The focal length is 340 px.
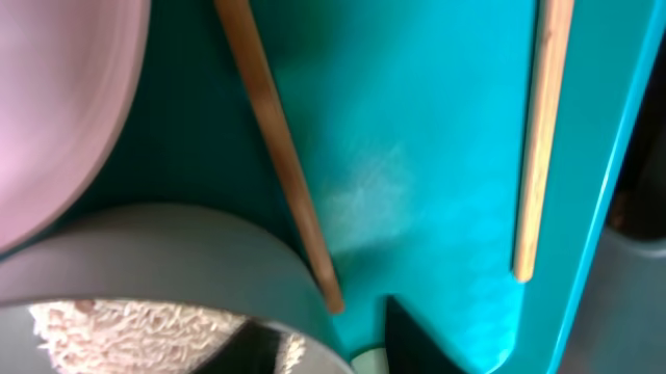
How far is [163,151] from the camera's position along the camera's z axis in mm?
95

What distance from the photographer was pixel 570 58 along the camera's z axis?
96 mm

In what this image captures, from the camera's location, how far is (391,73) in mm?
94

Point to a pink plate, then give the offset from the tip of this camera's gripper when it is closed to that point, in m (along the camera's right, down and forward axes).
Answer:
(52, 104), offset (-0.069, -0.054, -0.012)

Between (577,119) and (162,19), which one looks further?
(577,119)

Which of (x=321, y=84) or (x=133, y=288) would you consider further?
(x=321, y=84)

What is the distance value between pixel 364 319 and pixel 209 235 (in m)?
0.095

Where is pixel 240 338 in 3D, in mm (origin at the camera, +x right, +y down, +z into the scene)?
(-18, 29, 66)

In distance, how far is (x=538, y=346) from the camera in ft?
0.567

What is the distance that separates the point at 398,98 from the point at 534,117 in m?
0.046

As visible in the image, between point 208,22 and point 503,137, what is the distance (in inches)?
3.69

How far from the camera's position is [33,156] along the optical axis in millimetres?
89

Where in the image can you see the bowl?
(156, 249)

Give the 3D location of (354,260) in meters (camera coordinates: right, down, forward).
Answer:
(0.008, 0.029, 0.133)

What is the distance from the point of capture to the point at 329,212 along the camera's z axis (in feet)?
0.386

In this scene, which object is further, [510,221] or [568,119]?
[510,221]

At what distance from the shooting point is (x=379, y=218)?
0.402 ft

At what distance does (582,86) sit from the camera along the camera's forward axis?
0.098 meters
